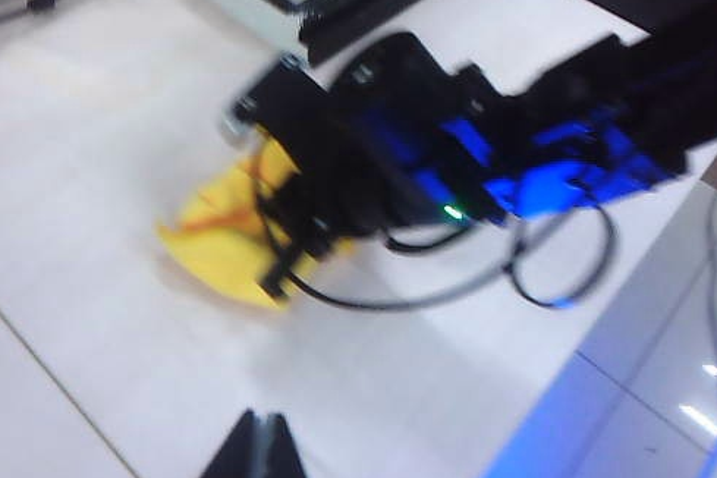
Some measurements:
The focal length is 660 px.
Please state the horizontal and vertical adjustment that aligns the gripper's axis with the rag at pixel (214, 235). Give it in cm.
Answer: 7.3 to the left, then 19.3 down
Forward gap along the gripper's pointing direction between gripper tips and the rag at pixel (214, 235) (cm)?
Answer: 31.4
